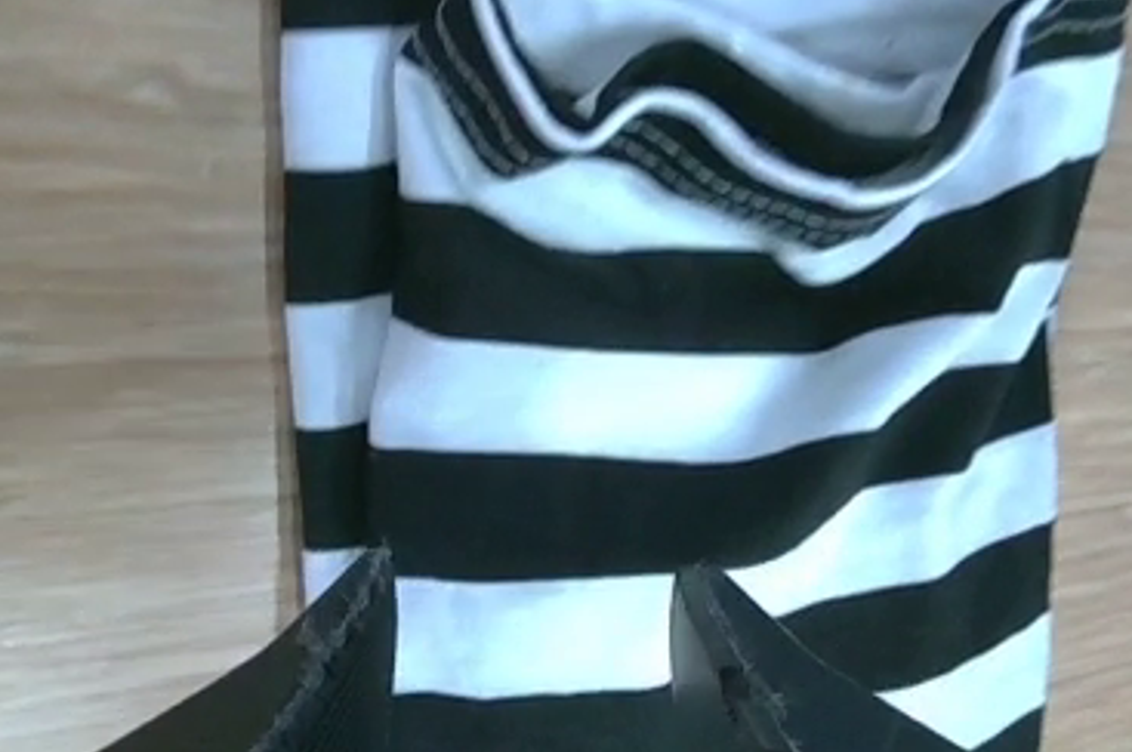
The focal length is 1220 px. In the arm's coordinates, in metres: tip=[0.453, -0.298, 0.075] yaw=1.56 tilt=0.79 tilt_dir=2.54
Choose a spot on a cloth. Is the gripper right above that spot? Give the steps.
Cloth: at (704, 1)
Spot straight below the gripper: (402, 490)
Gap right in the image ≈ 0.048 m
Gap up in the image ≈ 0.074 m
Image right, in the arm's axes = (cos(yaw), sin(yaw)) = (cos(1.56), sin(1.56)) = (0.011, 1.000)
Image up, in the arm's axes = (-sin(yaw), cos(yaw)) = (-1.000, 0.011)
Move = gap right × image right + gap up × image up = 0.048 × (0.011, 1.000) + 0.074 × (-1.000, 0.011) = (-0.073, 0.049) m
Target = tip + move = (0.453, -0.298) + (-0.073, 0.049) = (0.380, -0.249) m
Length of the move = √((-0.073)² + 0.049²) = 0.088 m
Lined up (within 0.02 m)? 0.088 ≥ 0.02, so no
